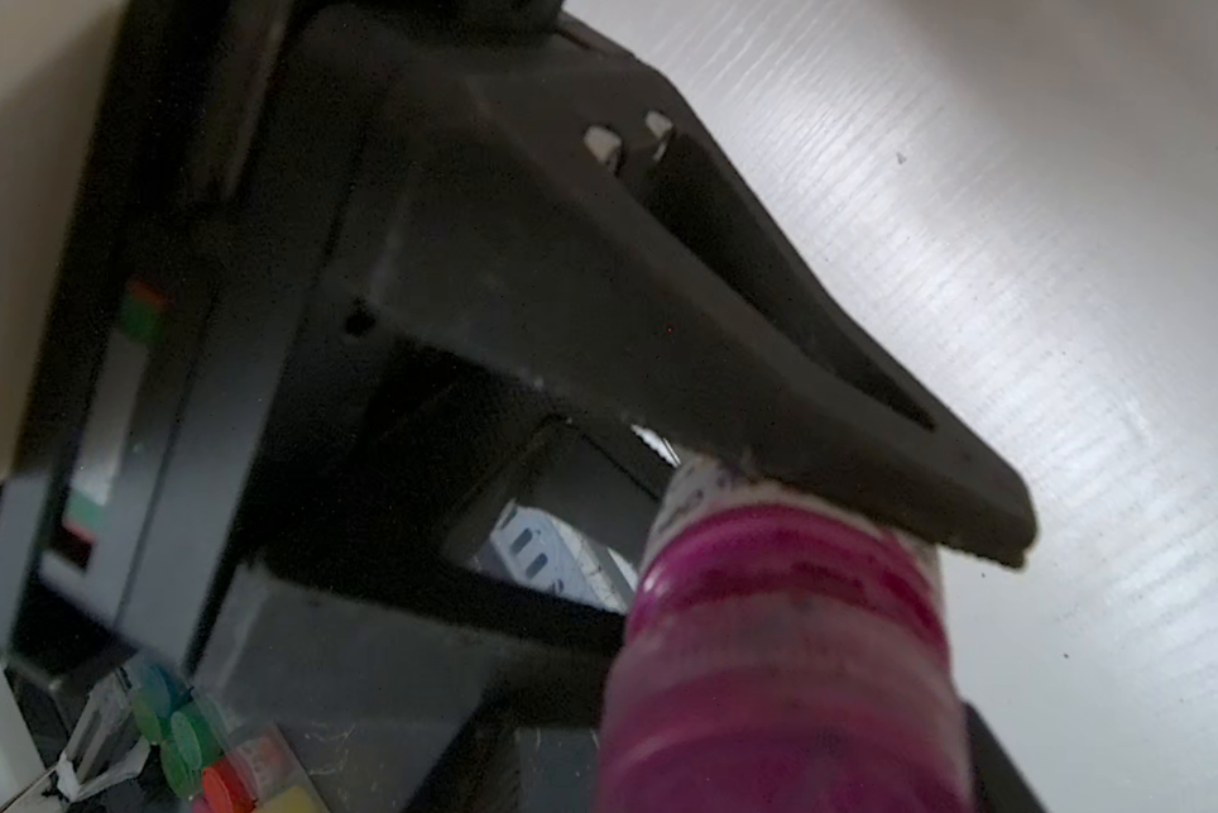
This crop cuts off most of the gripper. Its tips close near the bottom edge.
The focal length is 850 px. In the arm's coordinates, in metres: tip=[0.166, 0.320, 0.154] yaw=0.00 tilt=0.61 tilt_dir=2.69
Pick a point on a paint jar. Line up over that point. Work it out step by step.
Paint jar: pixel (787, 800)
Where the gripper would land: (1013, 385)
Offset right in the picture ~ 0.016 m (as if seen from straight overhead; perspective puts the point's pixel left of the landing spot)
Offset up in the picture ~ 0.014 m (as if seen from straight overhead; perspective puts the point's pixel below the landing spot)
Picture right, in the arm's axes = (cos(yaw), sin(yaw)) = (cos(0.00), sin(0.00)) = (1.000, 0.000)
Picture up, in the arm's axes = (-sin(yaw), cos(yaw)) = (0.000, 1.000)
Move = offset right * picture right + offset up * picture up = 0.016 * (1.000, 0.000) + 0.014 * (0.000, 1.000) = (0.016, 0.014) m
Target = tip + move = (0.166, 0.320) + (0.016, 0.014) = (0.182, 0.334) m
Length of the move = sqrt(0.016**2 + 0.014**2) = 0.021 m
Lined up to begin with (within 0.02 m)? 0.021 >= 0.02, so no
